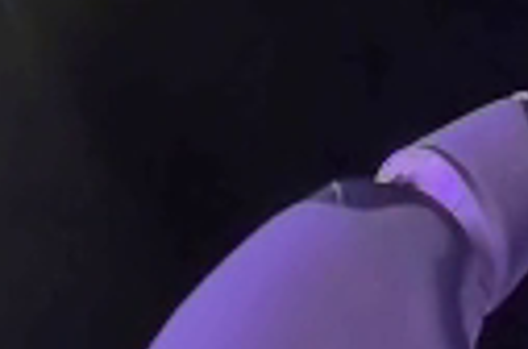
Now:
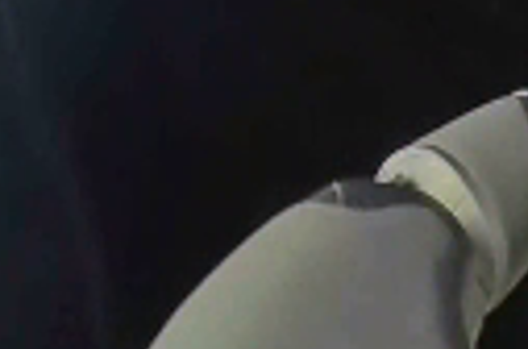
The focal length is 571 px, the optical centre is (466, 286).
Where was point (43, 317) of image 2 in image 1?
[58, 297]
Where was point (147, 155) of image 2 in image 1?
[157, 128]
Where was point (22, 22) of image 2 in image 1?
[25, 7]
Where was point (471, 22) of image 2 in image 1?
out of view
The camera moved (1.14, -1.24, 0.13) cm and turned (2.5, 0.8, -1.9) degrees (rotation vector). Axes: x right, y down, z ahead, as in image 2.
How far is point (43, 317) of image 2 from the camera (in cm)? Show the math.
Same point in image 1: (58, 297)
Lens distortion: too large to triangulate
Depth ≈ 69.5 cm
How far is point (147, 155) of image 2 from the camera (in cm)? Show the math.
Same point in image 1: (157, 128)
Lens distortion: too large to triangulate
Depth ≈ 73.0 cm
